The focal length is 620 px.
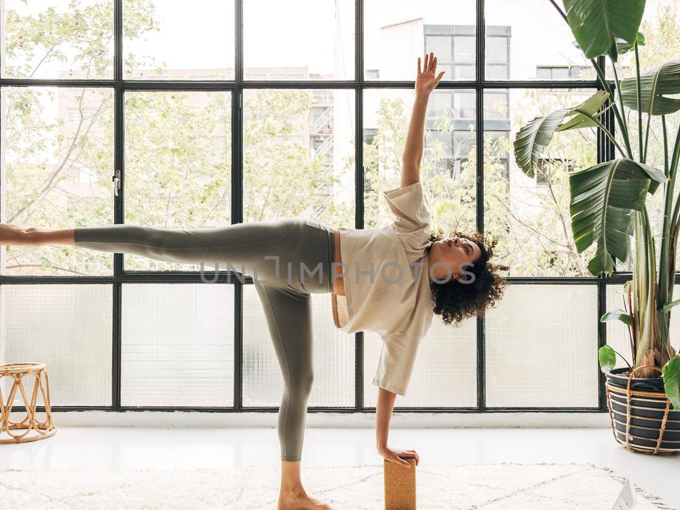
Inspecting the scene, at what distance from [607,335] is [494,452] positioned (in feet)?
3.58

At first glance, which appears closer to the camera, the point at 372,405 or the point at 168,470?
the point at 168,470

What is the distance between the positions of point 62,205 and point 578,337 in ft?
10.3

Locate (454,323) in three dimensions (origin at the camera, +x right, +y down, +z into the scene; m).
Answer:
(0.45, 0.27, 2.43)

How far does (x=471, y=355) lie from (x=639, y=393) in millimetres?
920

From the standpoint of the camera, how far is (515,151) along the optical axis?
321 centimetres

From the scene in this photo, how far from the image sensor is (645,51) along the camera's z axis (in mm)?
3697

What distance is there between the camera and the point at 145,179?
142 inches

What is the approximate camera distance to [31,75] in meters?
3.66

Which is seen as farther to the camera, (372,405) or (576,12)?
(372,405)

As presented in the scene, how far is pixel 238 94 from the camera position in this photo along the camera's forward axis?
3628 millimetres

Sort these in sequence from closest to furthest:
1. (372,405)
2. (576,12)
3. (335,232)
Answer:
(335,232)
(576,12)
(372,405)

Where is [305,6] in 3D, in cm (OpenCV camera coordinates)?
(-20, -148, 371)

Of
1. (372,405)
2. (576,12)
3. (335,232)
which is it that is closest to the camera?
(335,232)

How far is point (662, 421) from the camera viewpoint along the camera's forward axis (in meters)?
3.00

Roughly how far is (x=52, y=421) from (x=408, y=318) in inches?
93.6

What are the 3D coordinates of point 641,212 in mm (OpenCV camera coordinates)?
(1470, -207, 3017)

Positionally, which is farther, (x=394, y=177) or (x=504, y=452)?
(x=394, y=177)

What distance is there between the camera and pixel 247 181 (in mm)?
3631

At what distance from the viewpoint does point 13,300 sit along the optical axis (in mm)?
3604

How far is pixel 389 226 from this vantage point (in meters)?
2.27

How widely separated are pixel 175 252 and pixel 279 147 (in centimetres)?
178

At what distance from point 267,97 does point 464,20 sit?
1.26 metres
